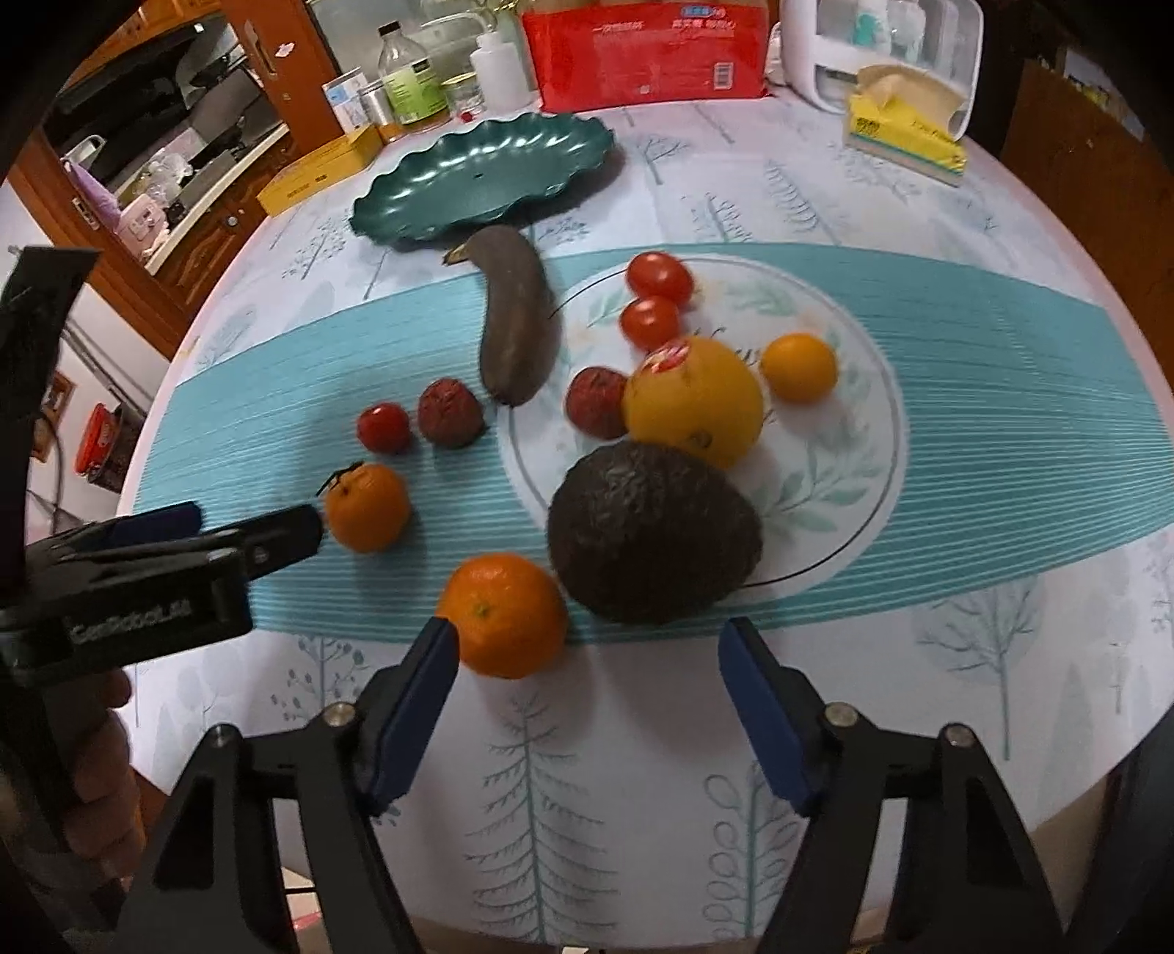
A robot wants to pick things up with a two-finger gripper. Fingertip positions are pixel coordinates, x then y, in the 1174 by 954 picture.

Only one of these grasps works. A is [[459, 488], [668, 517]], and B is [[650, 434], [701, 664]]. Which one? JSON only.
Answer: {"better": "B", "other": "finger_hits_object"}

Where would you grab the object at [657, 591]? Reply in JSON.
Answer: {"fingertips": [[534, 545], [781, 548]]}

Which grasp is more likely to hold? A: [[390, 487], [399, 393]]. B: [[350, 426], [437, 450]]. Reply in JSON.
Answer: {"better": "A", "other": "blocked"}

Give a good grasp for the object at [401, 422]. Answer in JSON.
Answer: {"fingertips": [[367, 495], [413, 385]]}

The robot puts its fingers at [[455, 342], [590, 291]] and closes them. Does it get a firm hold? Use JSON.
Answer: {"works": true}

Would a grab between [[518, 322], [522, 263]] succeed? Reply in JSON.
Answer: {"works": false, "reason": "too_narrow"}

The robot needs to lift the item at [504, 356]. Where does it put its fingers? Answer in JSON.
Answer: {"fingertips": [[475, 310], [565, 272]]}

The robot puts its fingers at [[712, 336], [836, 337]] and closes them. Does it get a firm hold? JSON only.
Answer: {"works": false, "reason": "misses"}

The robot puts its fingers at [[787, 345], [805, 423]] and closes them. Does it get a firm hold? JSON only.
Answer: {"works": true}

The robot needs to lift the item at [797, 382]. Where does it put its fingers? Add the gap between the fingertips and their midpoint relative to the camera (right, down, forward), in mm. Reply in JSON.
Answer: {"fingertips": [[726, 384], [854, 376]], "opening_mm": 68, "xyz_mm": [96, -59, 189]}

